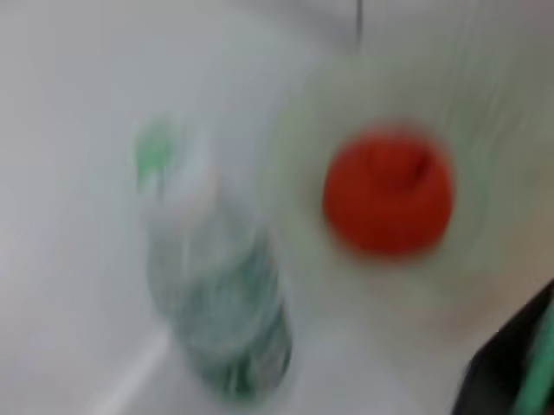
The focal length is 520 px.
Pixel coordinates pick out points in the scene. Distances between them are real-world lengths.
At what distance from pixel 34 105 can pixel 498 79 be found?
0.382m

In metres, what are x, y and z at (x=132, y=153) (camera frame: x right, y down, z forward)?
(-0.121, -0.044, 0.420)

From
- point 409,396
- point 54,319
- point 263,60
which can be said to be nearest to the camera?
point 409,396

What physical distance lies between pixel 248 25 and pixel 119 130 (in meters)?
0.153

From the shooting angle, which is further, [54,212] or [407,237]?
[54,212]

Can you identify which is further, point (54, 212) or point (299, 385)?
point (54, 212)

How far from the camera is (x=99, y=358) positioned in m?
0.333

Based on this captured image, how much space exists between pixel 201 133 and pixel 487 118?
21.7cm

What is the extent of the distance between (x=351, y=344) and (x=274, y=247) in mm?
84

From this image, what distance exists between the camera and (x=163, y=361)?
32.6 cm

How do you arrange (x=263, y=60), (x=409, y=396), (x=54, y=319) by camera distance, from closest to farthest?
(x=409, y=396) → (x=54, y=319) → (x=263, y=60)

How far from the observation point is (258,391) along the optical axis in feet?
0.953

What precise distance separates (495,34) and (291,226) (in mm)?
203

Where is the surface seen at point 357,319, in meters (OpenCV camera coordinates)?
(0.046, 0.068, 0.324)

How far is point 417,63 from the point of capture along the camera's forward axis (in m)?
0.391

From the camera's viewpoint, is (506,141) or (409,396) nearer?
(409,396)

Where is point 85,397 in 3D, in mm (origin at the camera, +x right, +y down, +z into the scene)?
(-120, 114, 321)

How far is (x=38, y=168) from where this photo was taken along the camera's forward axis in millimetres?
426

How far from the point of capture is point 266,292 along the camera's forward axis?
0.805 ft

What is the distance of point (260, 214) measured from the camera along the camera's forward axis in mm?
374

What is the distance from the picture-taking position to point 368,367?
12.09 inches

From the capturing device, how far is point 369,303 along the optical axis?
1.076ft

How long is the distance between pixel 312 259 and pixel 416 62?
168 mm
